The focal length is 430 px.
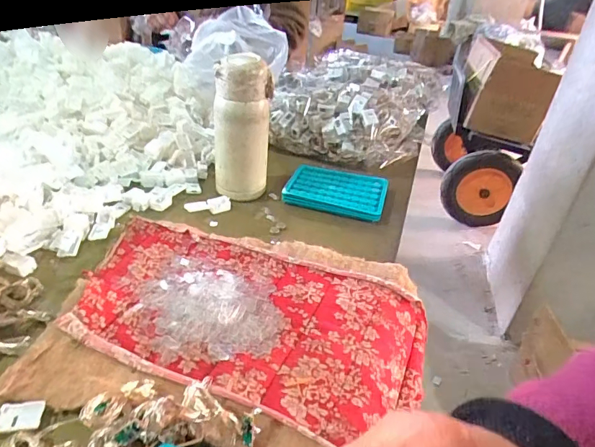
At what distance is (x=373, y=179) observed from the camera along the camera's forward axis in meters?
0.600

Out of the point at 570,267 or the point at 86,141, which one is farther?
the point at 570,267

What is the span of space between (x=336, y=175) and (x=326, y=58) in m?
0.425

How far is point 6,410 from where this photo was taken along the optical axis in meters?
0.301

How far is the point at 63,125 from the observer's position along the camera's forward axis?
0.596 m

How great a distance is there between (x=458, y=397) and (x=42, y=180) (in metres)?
1.099

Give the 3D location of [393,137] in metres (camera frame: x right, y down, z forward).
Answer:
(0.143, -0.128, 0.642)

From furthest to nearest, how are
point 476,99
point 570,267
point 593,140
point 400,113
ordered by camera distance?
point 476,99 → point 570,267 → point 593,140 → point 400,113

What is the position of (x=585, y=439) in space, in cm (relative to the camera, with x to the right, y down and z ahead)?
(14.5, 10.9, 21.7)

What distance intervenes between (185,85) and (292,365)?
1.642 ft

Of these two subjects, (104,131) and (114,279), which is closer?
(114,279)

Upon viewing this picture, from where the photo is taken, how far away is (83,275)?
1.351 feet

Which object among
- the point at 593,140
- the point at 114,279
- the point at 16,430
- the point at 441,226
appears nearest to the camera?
the point at 16,430

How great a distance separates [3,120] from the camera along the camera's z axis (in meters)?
0.589

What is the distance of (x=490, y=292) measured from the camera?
150.3 cm

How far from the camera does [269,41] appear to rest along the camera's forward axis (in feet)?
2.434

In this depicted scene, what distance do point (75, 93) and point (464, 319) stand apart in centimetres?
124.1

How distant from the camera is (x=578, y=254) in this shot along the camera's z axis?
3.692 ft

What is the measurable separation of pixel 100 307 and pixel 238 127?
0.255 m

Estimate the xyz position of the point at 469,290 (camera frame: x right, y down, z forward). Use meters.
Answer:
(0.602, 0.236, 1.515)

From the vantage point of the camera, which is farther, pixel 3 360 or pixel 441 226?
pixel 441 226

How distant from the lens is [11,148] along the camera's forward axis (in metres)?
0.543

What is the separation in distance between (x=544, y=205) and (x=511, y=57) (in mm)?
712
